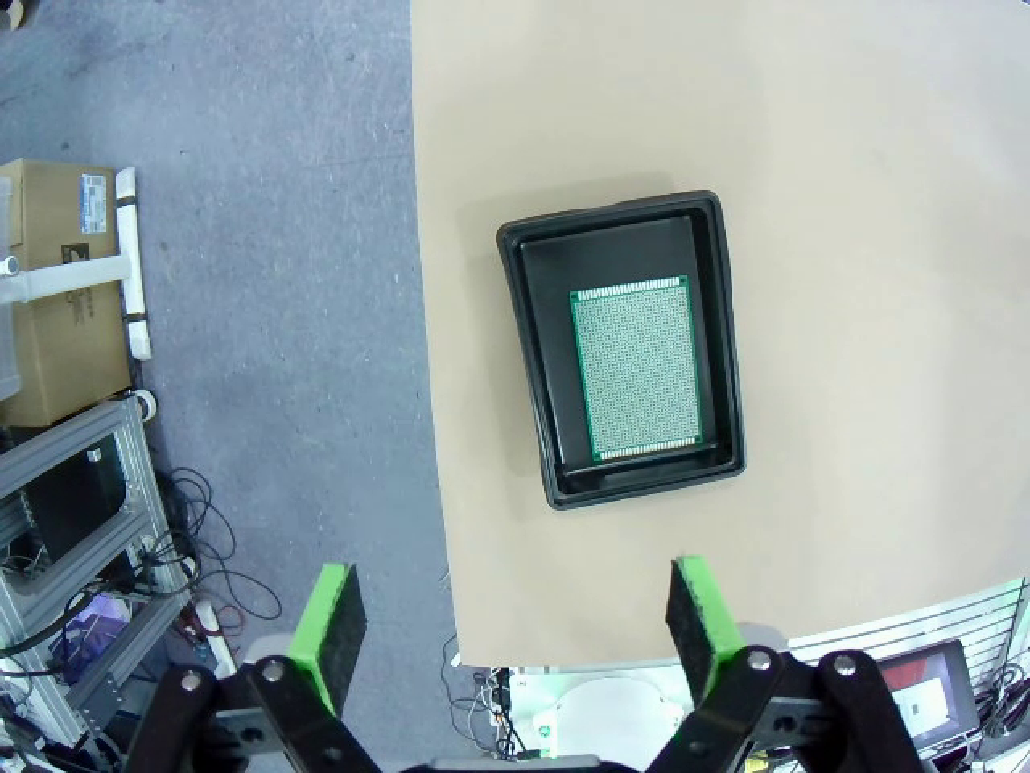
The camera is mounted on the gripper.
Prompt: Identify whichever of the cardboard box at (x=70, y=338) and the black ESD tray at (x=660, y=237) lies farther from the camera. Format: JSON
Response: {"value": "cardboard box"}

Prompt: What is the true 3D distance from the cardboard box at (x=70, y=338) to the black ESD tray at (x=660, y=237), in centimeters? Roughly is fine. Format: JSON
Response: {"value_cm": 133}

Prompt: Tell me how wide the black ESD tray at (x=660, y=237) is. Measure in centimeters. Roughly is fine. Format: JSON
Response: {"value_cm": 13}

